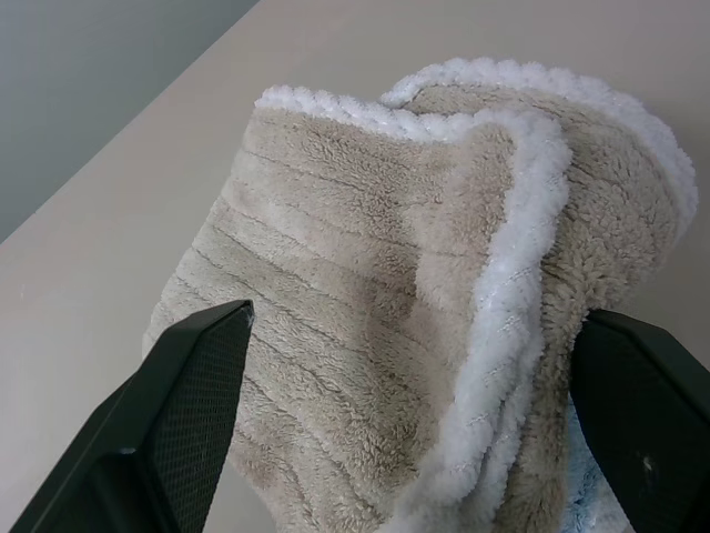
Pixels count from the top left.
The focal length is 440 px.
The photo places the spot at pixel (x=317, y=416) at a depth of 11.1 cm.
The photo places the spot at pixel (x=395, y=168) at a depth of 12.1 cm.
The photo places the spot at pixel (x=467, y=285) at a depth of 8.9 cm.
